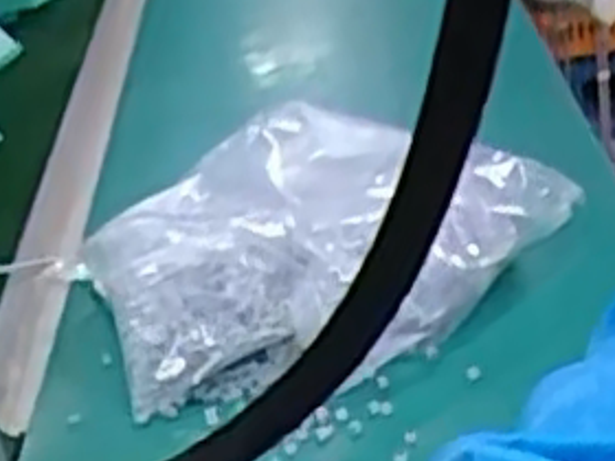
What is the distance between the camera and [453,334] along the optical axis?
2.005ft

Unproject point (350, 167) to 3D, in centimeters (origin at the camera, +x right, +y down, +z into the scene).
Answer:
(2.2, -3.2, 68.6)

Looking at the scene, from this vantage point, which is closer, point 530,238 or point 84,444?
point 84,444

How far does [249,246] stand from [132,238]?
0.07 m

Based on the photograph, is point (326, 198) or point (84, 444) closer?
point (84, 444)

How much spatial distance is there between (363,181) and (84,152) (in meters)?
0.31

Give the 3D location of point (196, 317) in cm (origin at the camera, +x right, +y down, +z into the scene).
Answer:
(-5.1, 4.0, 61.4)

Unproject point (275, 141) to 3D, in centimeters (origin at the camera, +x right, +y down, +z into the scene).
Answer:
(-1.6, -4.6, 69.2)

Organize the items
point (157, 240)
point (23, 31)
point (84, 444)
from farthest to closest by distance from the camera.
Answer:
point (23, 31), point (157, 240), point (84, 444)

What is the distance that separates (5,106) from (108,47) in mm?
158

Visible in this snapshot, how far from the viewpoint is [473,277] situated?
0.63 metres

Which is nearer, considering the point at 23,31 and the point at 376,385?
the point at 376,385

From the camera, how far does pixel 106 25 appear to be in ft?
3.64

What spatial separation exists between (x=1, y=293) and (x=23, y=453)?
0.563 ft

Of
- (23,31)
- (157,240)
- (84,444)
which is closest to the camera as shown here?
(84,444)

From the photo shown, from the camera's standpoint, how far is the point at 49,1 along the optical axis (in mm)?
1140

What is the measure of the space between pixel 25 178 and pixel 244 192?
0.860ft

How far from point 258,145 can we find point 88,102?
1.055 ft

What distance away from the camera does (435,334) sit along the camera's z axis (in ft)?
1.99

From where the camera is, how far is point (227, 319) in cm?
61.0

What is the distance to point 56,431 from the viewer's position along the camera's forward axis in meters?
0.59

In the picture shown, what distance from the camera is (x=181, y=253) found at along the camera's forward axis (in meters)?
0.64

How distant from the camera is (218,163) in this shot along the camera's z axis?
691 millimetres
